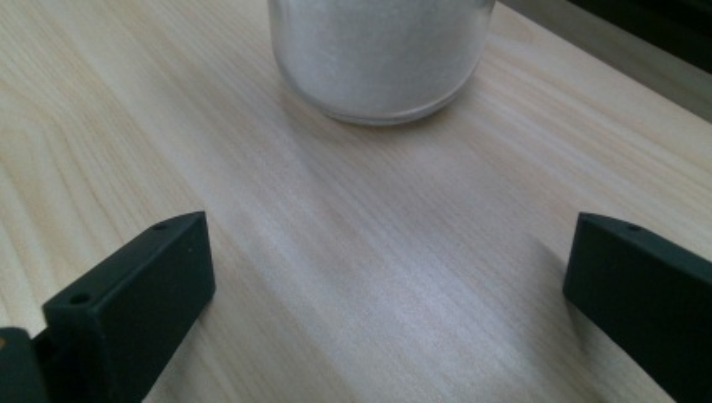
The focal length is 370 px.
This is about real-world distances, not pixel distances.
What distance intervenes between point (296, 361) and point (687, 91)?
216 mm

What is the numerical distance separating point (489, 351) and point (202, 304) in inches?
3.48

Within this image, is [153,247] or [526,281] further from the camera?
[526,281]

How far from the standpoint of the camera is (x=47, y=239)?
13.0 centimetres

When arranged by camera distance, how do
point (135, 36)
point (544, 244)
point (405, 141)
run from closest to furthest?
point (544, 244), point (405, 141), point (135, 36)

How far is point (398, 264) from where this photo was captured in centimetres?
13.0

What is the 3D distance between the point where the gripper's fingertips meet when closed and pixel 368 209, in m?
0.028

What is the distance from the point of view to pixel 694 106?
172 mm

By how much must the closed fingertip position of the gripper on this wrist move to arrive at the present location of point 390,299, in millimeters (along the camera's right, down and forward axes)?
(3, 27, 12)

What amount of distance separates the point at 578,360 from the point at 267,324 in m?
0.101

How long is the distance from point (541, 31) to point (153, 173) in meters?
0.204

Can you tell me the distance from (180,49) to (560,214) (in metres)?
0.188

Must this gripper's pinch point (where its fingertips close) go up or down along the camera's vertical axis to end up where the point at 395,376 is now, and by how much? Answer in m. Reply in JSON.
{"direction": "down", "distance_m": 0.048}

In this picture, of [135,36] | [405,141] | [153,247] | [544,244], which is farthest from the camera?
[135,36]

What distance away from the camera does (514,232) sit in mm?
138

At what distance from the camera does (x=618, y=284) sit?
7.9 centimetres

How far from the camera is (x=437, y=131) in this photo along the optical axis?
0.523ft

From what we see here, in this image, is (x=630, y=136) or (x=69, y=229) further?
(x=630, y=136)

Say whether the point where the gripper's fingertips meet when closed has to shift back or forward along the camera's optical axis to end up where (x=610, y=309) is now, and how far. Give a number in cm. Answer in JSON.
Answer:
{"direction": "back", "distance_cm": 3.1}

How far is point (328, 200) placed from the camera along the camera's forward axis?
142 mm

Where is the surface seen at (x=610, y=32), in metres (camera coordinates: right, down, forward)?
(0.137, -0.091, 0.195)

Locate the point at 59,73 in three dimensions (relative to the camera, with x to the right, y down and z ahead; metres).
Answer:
(-0.137, -0.059, 0.168)

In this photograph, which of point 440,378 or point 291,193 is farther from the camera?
point 291,193

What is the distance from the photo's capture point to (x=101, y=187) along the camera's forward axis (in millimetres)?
141

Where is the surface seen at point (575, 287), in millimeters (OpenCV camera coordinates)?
(56, 22, 93)

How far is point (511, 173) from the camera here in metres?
0.150

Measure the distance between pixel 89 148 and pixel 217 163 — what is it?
0.177 ft
